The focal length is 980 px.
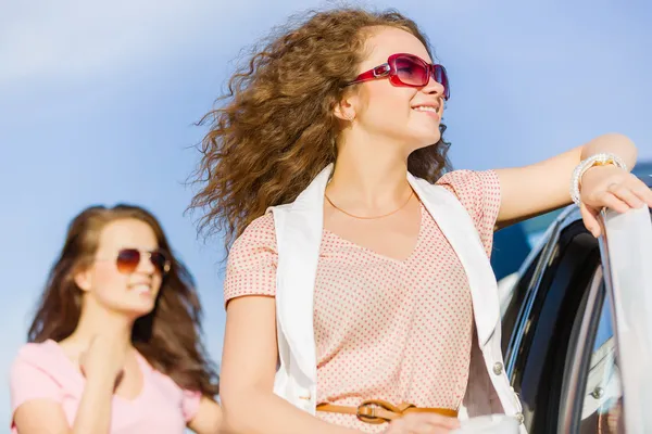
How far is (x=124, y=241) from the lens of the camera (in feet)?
8.42

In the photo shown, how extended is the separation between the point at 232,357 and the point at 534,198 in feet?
2.74

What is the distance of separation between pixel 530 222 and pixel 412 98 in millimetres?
865

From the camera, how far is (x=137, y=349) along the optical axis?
2.51 metres

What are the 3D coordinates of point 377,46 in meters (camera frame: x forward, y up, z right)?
(2.56, 0.45, 0.14)

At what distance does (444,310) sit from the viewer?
87.7 inches

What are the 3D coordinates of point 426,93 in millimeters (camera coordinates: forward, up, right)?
(2438, 308, 251)

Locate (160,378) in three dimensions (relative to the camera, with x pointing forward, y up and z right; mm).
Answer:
(2500, -414, -425)

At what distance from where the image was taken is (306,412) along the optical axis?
206 centimetres

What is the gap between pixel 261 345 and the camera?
7.18 feet

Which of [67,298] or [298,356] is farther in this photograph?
[67,298]

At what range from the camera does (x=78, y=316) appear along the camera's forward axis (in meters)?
2.51

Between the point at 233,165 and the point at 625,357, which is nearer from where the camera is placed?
the point at 625,357

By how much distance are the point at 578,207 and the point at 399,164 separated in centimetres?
46

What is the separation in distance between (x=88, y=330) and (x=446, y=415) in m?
0.94

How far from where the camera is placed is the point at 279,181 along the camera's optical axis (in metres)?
2.70

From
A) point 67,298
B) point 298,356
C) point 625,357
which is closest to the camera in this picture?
point 625,357

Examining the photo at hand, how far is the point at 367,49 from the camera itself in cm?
257

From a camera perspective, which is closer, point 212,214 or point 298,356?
point 298,356

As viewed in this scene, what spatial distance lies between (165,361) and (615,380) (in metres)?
1.17

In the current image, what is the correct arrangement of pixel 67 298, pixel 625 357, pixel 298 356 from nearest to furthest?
pixel 625 357, pixel 298 356, pixel 67 298

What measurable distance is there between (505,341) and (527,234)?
0.47 m

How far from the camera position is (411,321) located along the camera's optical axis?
2.21m
